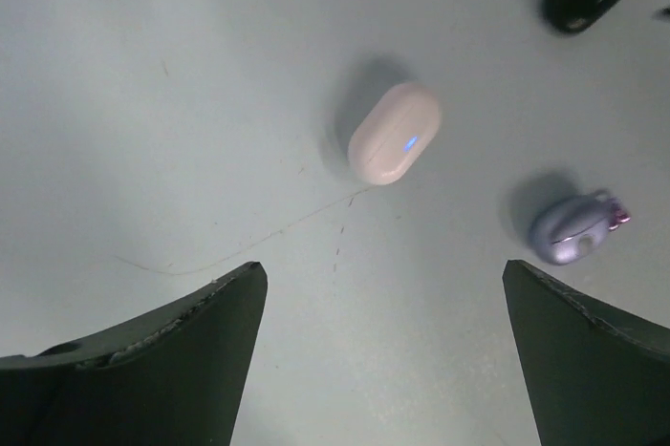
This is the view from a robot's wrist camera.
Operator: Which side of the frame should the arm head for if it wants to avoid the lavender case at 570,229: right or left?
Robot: left
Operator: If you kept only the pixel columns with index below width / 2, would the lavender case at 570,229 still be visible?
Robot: no
